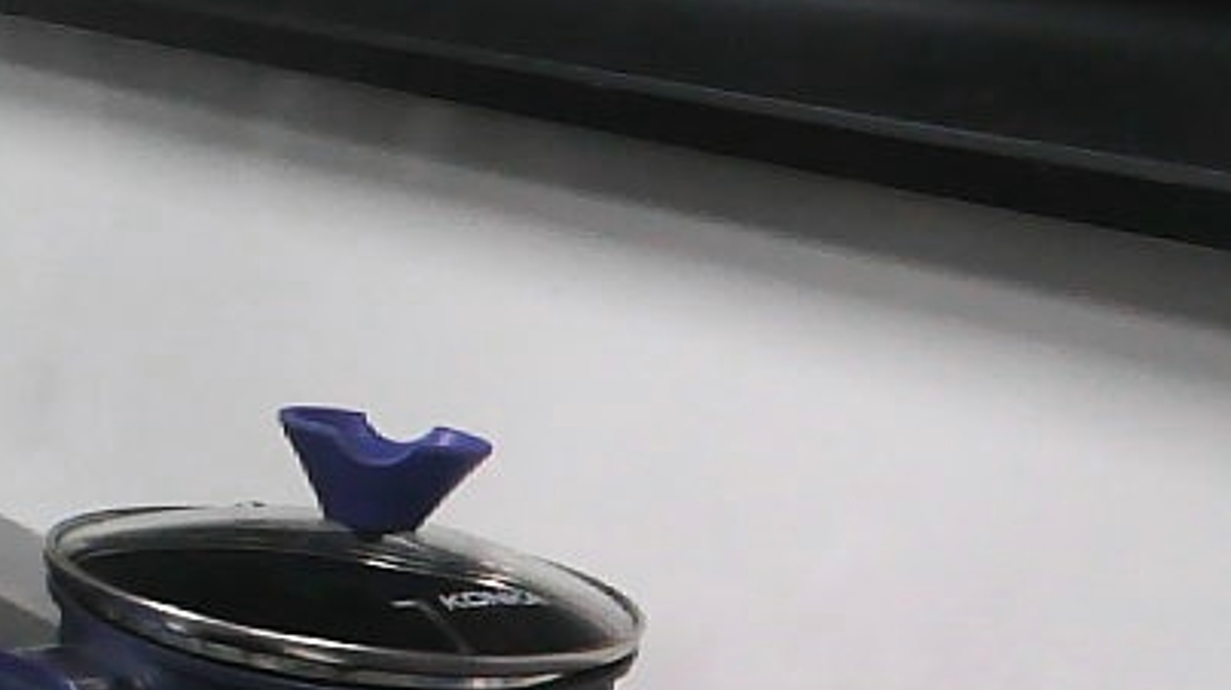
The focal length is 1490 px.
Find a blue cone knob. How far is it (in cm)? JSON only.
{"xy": [377, 483], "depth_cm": 42.2}
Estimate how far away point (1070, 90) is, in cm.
55.0
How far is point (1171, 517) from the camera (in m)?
0.581
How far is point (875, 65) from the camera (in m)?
0.591
